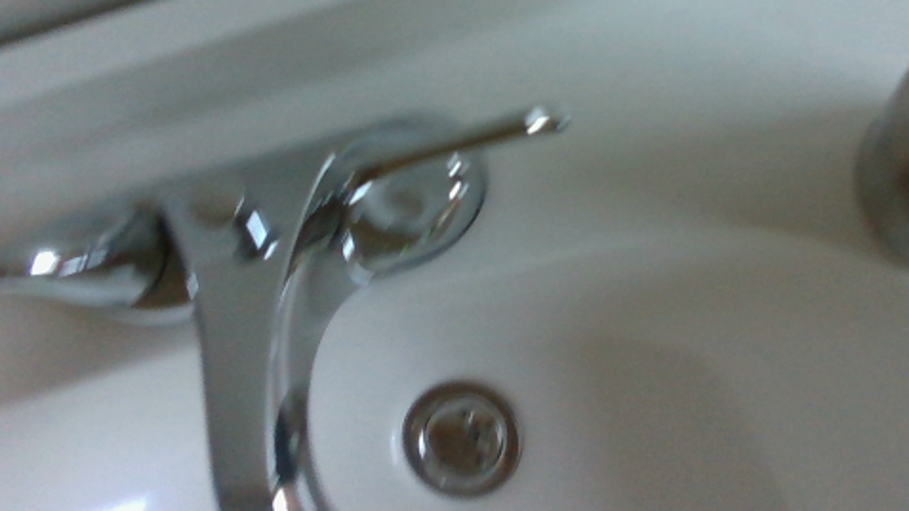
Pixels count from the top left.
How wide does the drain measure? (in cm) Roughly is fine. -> To grasp the drain, the gripper must open about 4 cm.
